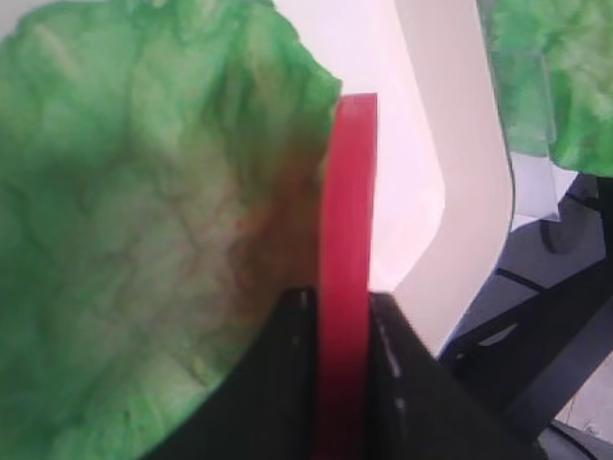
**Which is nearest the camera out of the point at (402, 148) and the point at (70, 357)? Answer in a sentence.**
I'd say the point at (70, 357).

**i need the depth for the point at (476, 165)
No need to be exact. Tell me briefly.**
241 millimetres from the camera.

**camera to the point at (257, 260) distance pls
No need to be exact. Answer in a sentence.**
The point at (257, 260) sits about 152 millimetres away.

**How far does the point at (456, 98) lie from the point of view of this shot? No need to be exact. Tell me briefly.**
Close to 223 millimetres.

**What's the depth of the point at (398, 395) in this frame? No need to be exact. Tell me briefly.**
Somewhere near 83 millimetres.

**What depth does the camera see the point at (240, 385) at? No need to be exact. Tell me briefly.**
Depth: 86 millimetres.

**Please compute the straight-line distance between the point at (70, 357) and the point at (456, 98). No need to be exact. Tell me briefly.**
155 millimetres

